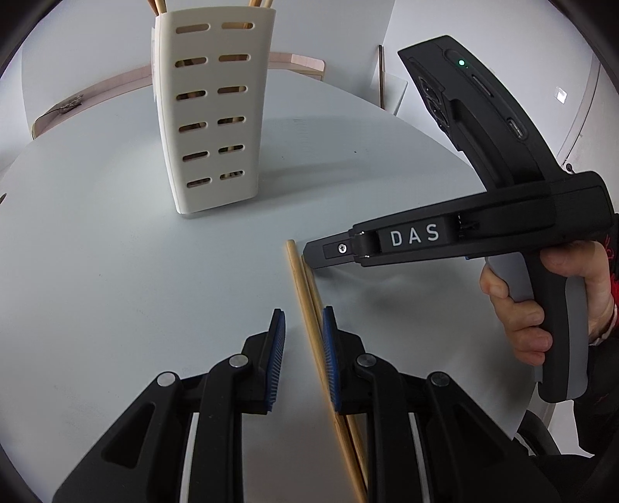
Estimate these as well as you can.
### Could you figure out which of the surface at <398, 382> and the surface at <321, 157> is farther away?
the surface at <321, 157>

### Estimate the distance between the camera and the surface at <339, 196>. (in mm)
286 mm

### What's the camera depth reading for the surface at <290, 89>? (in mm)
590 mm

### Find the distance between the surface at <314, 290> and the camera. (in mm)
195 mm

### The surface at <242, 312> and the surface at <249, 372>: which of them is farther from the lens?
the surface at <242, 312>

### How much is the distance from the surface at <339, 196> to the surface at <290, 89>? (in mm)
543 mm

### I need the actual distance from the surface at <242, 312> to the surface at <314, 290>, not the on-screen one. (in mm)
61 mm

